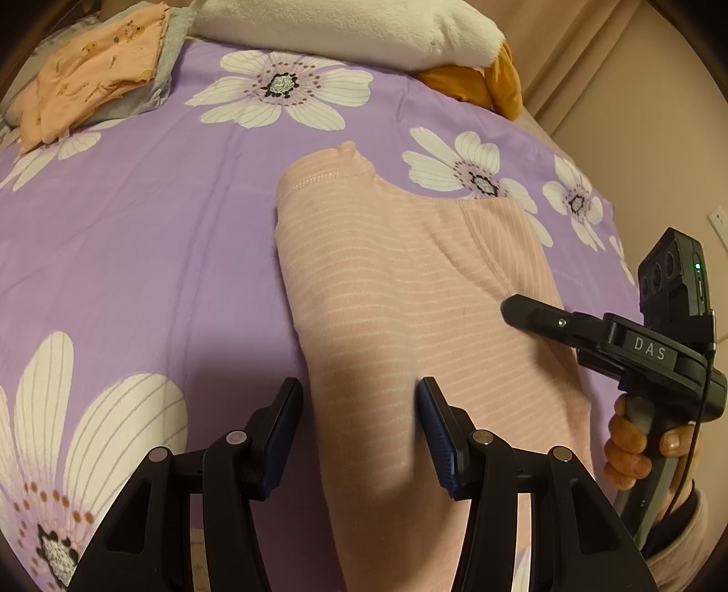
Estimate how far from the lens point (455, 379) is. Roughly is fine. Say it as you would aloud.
Thirteen centimetres.
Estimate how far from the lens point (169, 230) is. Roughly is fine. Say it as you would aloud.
Fourteen centimetres.
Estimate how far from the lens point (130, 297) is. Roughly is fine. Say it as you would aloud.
Twelve centimetres.
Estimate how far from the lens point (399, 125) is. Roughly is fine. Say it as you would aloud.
Thirty-two centimetres.
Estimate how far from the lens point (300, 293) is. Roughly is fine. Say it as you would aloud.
Twelve centimetres.
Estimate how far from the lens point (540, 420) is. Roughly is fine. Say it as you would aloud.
Thirteen centimetres.
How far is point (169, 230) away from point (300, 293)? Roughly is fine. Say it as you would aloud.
Eleven centimetres.
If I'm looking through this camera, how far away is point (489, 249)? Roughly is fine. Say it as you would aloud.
Seventeen centimetres.
